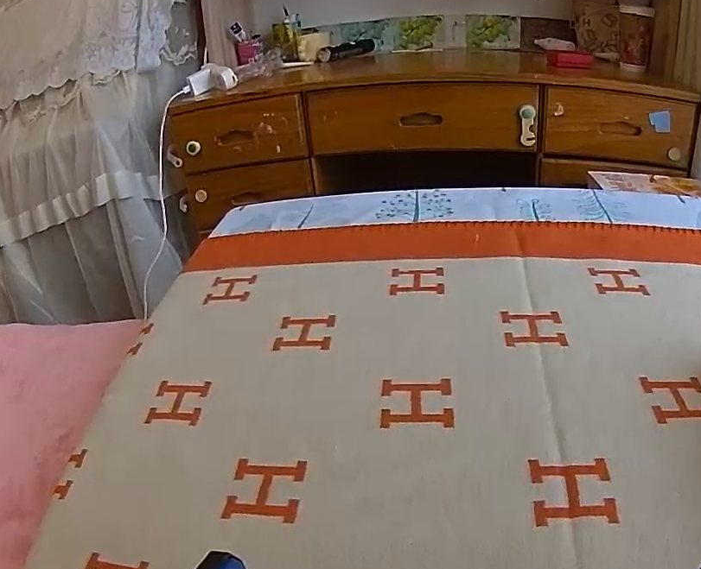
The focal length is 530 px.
(1) what is distance of point (73, 345) to the camera
Solution: 0.724 m, roughly.
(2) what is distance of the wooden desk at (436, 121) to the camera
Solution: 1.093 m, roughly.
(3) what is distance of point (124, 157) to the camera
Solution: 1.219 m, roughly.
(4) what is distance of point (645, 243) to the camera
Solution: 0.471 m, roughly.
(5) what is distance of point (219, 51) to the camera
Solution: 1.379 m, roughly.
(6) what is distance of point (591, 470) to the camera
Solution: 0.259 m, roughly.
